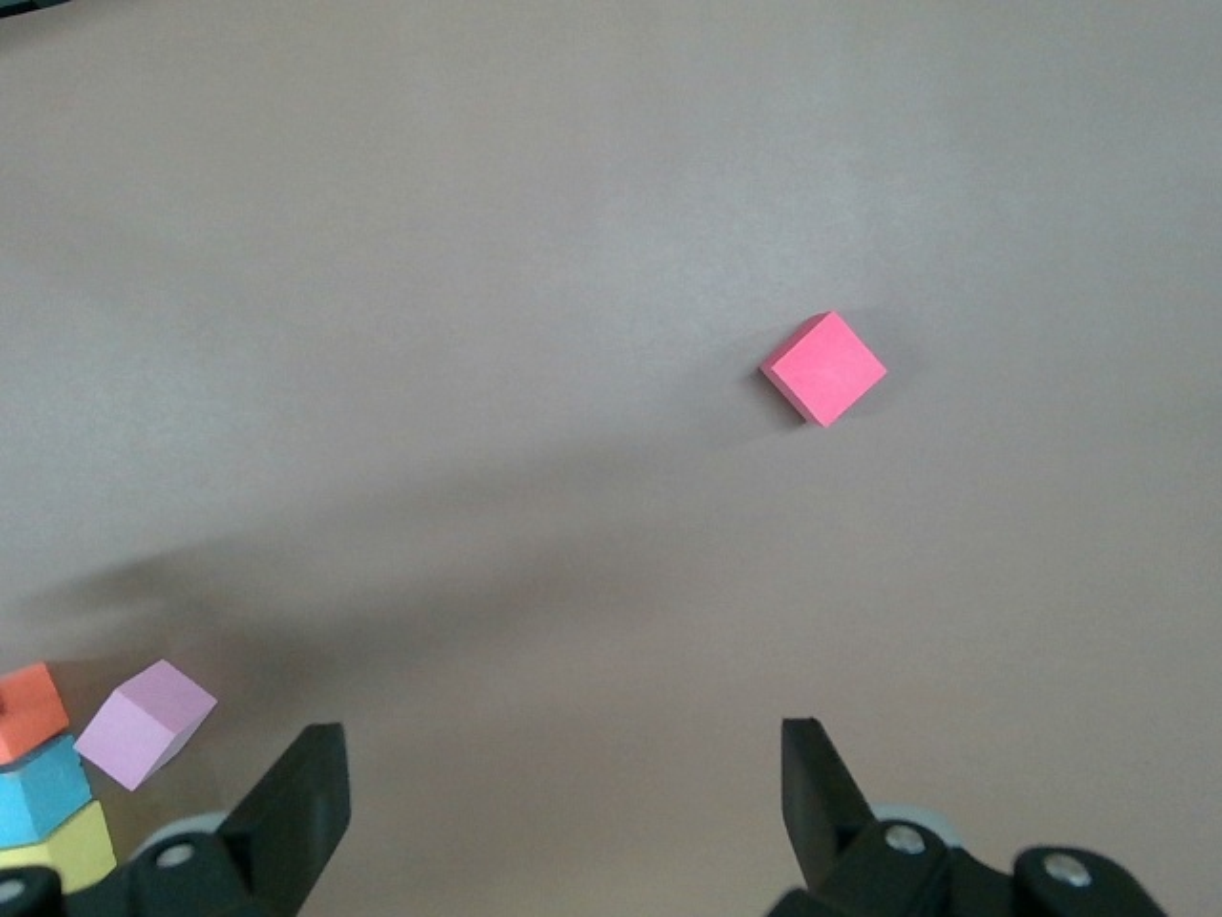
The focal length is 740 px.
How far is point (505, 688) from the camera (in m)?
0.62
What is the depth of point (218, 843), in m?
0.11
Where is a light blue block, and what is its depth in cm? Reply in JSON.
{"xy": [44, 788], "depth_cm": 59.5}
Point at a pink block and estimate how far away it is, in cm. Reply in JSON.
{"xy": [821, 367], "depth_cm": 52.8}
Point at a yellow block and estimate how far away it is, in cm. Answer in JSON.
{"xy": [79, 851], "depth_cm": 61.7}
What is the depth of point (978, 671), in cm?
60.9
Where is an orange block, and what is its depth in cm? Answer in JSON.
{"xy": [31, 707], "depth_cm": 60.7}
